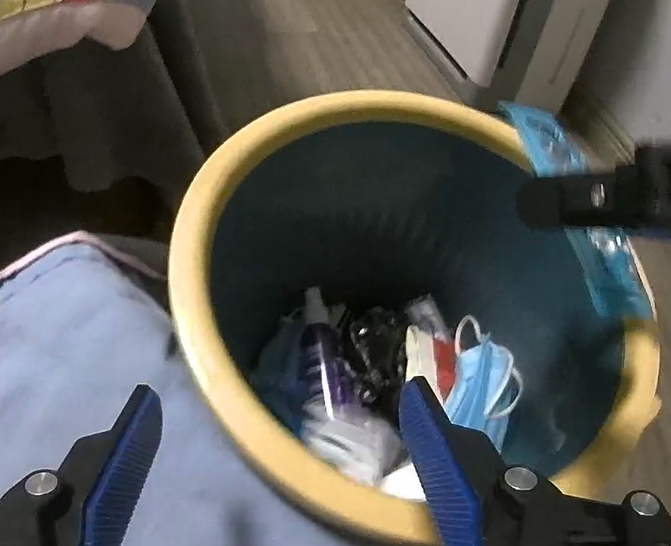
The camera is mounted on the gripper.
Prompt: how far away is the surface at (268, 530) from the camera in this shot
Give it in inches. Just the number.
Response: 6.0

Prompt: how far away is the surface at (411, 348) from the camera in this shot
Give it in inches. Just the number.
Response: 13.5

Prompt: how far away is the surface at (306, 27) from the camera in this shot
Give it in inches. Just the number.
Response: 35.2

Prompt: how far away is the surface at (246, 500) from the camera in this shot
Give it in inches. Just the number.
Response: 6.2

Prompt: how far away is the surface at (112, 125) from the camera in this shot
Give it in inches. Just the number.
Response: 13.8

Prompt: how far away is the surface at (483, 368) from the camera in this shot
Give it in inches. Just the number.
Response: 11.5

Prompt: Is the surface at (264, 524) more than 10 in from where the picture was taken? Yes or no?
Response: No

